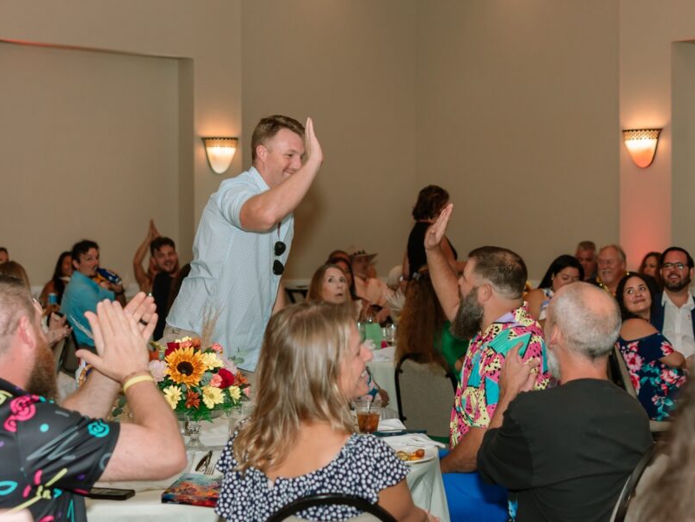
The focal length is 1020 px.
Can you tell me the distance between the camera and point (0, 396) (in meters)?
1.92

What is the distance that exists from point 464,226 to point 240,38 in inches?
125

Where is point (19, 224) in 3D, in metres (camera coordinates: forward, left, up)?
(9.26, 2.98, 0.34)

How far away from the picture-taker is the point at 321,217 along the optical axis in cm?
1091

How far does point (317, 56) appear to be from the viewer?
10.8 meters

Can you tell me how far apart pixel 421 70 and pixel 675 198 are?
3.59 meters

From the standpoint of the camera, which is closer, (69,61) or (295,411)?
(295,411)

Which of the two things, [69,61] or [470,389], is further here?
[69,61]

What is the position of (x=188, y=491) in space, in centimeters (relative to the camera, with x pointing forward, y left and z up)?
(291, 46, -66)

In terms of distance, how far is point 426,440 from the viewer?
3.54 meters

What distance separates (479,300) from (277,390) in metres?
1.53

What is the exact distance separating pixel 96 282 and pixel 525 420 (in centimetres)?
569

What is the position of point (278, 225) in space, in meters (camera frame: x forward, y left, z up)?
(3.87, 0.26, 0.13)

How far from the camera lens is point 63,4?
8.99 metres

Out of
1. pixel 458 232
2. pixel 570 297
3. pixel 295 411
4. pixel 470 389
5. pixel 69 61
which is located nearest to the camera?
pixel 295 411

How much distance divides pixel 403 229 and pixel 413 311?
20.7 feet

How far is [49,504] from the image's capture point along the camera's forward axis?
200 centimetres

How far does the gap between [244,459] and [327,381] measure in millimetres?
277

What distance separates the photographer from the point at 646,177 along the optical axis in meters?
9.28

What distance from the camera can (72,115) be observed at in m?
9.51

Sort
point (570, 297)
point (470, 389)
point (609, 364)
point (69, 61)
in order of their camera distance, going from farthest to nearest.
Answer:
point (69, 61) → point (609, 364) → point (470, 389) → point (570, 297)

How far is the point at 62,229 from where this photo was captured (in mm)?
9474

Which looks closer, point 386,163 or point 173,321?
point 173,321
